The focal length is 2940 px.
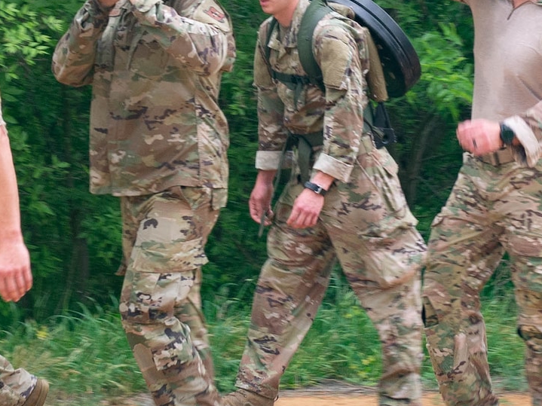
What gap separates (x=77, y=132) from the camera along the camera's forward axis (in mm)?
19406

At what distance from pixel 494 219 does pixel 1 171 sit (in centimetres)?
214

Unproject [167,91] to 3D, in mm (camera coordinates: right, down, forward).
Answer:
(-409, -442, 11650)

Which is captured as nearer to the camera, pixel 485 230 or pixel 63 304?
pixel 485 230

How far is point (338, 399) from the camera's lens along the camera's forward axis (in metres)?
15.7

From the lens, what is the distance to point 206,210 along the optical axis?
1152cm

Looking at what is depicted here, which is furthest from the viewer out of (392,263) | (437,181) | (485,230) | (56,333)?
(437,181)

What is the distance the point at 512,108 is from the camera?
444 inches

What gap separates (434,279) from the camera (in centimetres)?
1135

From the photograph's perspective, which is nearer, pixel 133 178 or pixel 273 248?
pixel 133 178

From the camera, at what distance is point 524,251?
11039 mm

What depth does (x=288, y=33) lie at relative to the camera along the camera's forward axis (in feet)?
45.7

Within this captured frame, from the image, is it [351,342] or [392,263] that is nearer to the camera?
[392,263]

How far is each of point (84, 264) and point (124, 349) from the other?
10.0ft

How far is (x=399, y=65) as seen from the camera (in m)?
14.3

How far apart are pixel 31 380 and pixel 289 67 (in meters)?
2.25

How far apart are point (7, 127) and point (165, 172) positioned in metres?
7.19

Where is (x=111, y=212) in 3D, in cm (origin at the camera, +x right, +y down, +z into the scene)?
(-105, 6, 1945)

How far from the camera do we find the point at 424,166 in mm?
22358

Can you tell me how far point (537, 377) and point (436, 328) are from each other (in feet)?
1.40

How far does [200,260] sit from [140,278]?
600 millimetres

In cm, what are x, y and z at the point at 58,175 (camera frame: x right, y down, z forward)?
(-138, -18, 1904)

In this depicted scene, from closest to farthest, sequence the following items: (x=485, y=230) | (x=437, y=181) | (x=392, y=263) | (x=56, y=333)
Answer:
(x=485, y=230) → (x=392, y=263) → (x=56, y=333) → (x=437, y=181)
